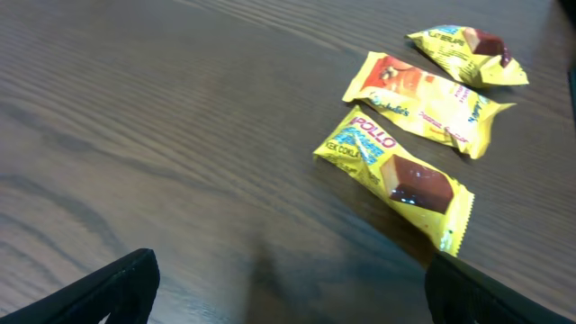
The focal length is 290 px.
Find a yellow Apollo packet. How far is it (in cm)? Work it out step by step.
Pixel: (425, 194)
Opposite edges: (335, 130), (466, 228)
Apparent size = √((466 - 335)² + (228 - 130)²) = 164 px
Physical size ≈ 10.5 cm
Depth = focal length × physical size / apparent size = 290 × 10.5 / 164 = 18.6 cm
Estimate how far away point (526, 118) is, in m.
0.252
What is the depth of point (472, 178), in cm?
21.8
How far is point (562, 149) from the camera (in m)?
0.236
